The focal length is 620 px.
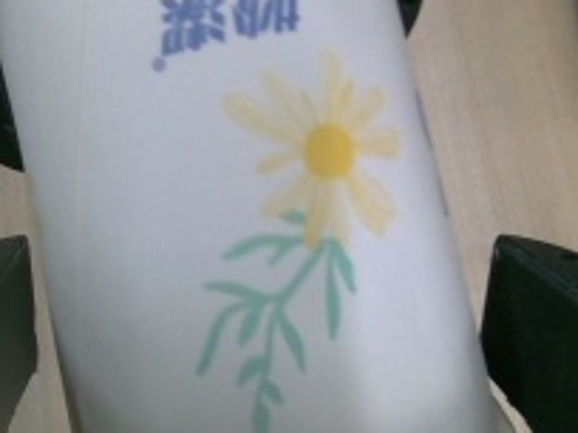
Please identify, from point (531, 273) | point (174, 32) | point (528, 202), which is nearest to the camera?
point (174, 32)

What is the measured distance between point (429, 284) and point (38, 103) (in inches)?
1.98

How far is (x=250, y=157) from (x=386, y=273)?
0.071 ft

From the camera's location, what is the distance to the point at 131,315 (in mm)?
67

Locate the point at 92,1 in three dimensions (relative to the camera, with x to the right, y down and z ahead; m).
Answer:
(-0.021, -0.023, 0.064)

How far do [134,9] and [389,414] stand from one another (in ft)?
0.17

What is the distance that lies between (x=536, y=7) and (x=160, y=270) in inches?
6.01

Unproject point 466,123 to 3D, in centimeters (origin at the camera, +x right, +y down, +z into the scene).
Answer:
(4.6, -2.4, 17.1)

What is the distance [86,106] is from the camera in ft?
0.22

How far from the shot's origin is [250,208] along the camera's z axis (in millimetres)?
60

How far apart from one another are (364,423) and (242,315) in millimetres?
18

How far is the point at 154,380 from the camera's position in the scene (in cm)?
6.8

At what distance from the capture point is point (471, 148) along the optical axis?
0.17 meters

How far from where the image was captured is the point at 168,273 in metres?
0.07

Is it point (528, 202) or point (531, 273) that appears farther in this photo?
point (528, 202)

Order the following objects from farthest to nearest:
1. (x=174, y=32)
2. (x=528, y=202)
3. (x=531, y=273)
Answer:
1. (x=528, y=202)
2. (x=531, y=273)
3. (x=174, y=32)

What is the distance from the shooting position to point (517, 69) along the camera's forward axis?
0.17 meters

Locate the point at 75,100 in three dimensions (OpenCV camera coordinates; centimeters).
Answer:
(-2.5, -1.3, 6.8)

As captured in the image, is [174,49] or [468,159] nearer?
[174,49]

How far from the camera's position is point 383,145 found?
0.228 feet

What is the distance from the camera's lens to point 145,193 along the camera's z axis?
0.218ft

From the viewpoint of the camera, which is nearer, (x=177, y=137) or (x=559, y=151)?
(x=177, y=137)

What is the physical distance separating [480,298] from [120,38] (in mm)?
123
